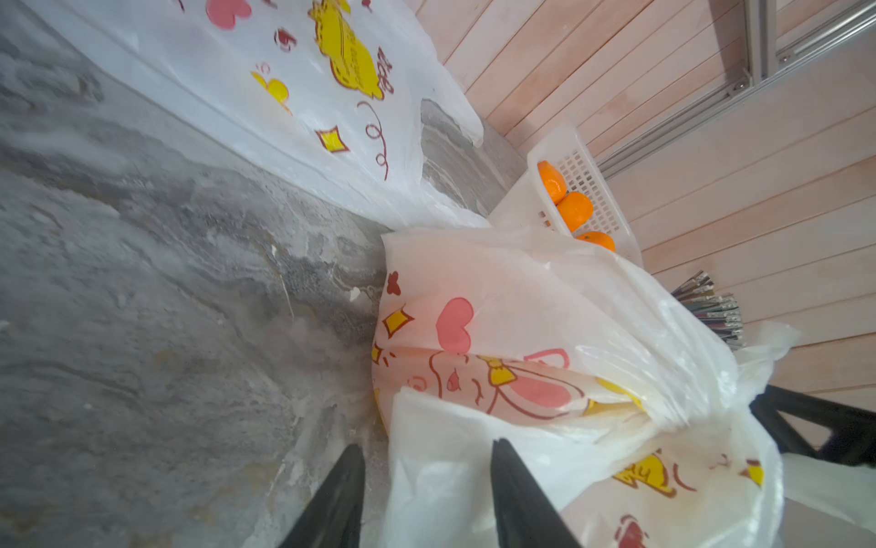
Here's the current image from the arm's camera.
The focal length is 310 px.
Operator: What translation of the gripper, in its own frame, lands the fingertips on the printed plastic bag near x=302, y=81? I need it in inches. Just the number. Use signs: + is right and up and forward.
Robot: [-3.7, 4.3, 8.0]
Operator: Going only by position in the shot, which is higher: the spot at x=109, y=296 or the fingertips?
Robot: the spot at x=109, y=296
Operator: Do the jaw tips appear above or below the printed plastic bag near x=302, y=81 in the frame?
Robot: below
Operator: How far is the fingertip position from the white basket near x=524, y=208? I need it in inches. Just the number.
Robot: 10.4
